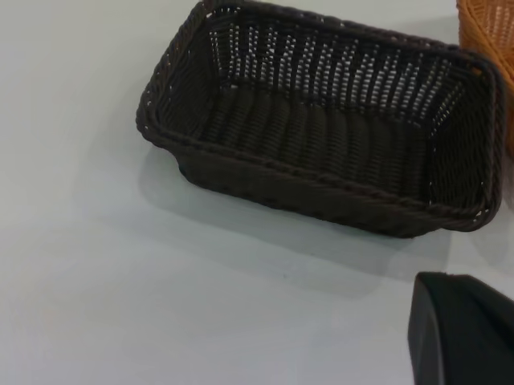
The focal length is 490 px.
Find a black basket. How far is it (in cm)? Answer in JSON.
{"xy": [321, 136], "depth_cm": 53.4}
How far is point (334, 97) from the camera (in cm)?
54.3
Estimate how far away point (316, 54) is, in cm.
51.0
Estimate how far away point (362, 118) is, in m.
0.55
